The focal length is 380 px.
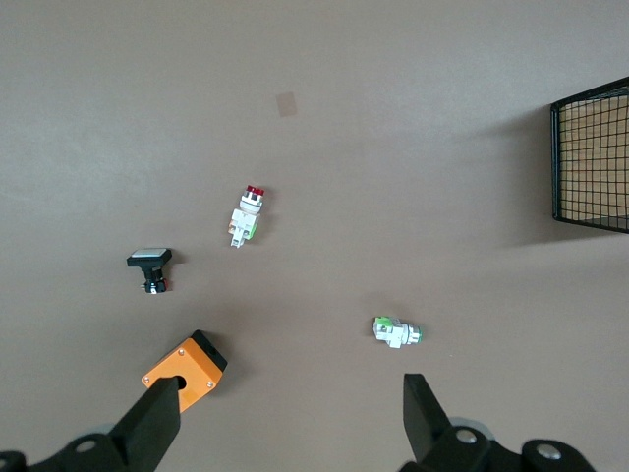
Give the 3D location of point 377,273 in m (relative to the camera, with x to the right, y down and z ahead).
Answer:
(0.086, 0.048, 0.545)

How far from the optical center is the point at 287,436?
0.59 metres

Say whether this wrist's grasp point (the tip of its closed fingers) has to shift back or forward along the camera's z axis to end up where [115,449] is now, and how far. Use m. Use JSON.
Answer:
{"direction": "back", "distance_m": 0.061}

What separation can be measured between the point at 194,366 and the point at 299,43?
1.462 ft

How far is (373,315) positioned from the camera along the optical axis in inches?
21.88

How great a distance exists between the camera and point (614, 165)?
0.50 m

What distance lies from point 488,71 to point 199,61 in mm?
380

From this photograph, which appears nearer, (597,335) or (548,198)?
(548,198)

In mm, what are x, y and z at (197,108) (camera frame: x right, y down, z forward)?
(-162, -177, 509)

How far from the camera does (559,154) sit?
1.664 ft

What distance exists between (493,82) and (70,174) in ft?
1.93

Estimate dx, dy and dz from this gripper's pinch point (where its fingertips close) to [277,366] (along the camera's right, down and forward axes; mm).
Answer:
(-50, 128, 409)

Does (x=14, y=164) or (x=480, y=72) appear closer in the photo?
(x=480, y=72)

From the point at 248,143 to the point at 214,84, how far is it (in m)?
0.09

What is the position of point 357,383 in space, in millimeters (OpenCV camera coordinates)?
(60, 218, 576)

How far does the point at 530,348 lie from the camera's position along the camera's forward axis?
1.837 feet

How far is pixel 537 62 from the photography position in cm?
49.1

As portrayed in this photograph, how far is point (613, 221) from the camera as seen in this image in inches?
20.29

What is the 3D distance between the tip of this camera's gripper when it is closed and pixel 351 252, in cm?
38.3

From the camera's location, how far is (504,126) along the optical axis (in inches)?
19.90

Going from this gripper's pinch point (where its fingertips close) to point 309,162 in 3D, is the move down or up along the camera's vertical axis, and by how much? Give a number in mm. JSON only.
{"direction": "up", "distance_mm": 168}

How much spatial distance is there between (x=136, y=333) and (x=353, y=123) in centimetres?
44.1

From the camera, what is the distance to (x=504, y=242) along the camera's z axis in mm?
533

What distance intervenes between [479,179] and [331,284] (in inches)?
9.85

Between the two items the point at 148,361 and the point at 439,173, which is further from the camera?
the point at 148,361
